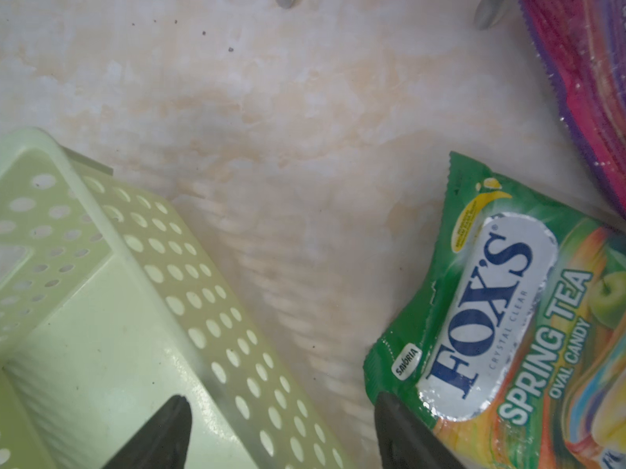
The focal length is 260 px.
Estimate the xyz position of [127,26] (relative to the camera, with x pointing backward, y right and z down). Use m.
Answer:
(-0.185, -0.135, -0.141)

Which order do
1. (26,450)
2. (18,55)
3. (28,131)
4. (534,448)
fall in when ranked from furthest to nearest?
(18,55) → (26,450) → (534,448) → (28,131)

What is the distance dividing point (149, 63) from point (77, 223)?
4.74 inches

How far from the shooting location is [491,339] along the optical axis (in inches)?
5.57

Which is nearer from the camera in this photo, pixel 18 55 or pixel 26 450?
pixel 26 450

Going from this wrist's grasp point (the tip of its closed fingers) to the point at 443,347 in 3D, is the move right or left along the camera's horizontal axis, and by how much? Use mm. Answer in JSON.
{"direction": "right", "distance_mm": 78}

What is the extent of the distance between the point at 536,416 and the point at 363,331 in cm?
8.7

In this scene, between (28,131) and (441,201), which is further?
(441,201)

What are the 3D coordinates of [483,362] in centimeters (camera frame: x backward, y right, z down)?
(-14.0, 8.5, 6.1)

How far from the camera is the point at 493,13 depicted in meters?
0.163

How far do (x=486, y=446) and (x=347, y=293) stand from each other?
3.88 inches

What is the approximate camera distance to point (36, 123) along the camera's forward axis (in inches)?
7.40

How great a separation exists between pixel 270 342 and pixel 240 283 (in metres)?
0.040

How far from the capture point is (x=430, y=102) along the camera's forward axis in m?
0.165

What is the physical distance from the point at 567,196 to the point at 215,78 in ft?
0.715

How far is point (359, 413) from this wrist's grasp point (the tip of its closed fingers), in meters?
0.091

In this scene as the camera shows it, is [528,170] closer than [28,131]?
No

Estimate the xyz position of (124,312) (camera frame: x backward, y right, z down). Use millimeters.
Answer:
(-171, -135, 52)

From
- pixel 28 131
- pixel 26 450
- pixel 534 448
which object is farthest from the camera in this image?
pixel 26 450

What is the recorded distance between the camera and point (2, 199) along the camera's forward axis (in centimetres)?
9.3

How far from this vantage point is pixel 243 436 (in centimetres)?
8.3

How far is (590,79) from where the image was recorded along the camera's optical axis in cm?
14.0

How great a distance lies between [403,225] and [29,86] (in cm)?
29.8

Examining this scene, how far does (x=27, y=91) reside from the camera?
0.625ft

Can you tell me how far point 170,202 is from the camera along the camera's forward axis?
172mm

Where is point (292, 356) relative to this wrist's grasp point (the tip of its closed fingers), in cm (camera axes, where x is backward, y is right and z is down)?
(-7.2, -0.4, 1.7)

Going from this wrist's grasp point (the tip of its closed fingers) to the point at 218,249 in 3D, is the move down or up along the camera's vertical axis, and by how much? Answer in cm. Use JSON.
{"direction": "up", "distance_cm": 4.6}
